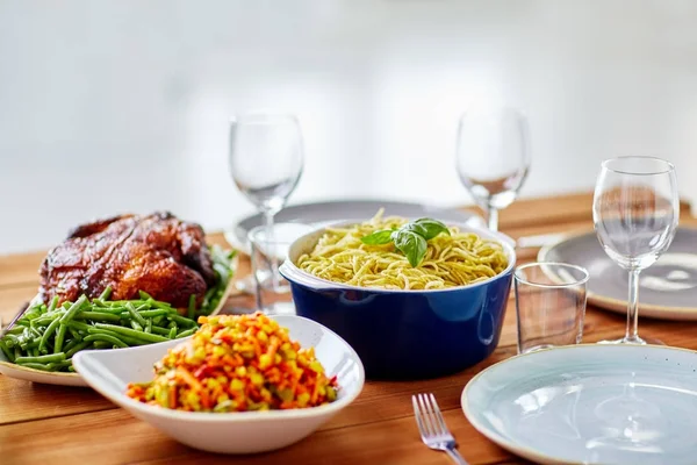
Question: How far into the scene is the serving platter near 347,214, counting from the camera?
Answer: Maybe 1.66 m.

Question: Give the 3D distance separating the white bowl near 227,424 and the serving platter near 347,214.
Answer: Close to 0.63 m.

Question: Less than 0.6 m between the lens and the green herb garnish? Answer yes or no.
Answer: No.

Question: Identify whichever of pixel 504,349 and the white bowl near 227,424 lies farther from the camera.
Answer: That would be pixel 504,349.

Question: does the camera sit more than 2.7 m from the blue ceramic bowl near 406,317
Answer yes or no.
Answer: No.

Question: Compute the depth of the yellow pasta in camera coordinates.
Answer: It's 1.27 m away.

Question: Which is the more distant of pixel 71,250 and pixel 446,300?
Answer: Pixel 71,250 is more distant.

Question: What's the camera depth reading for pixel 484,131?
Answer: Roughly 1.48 m.

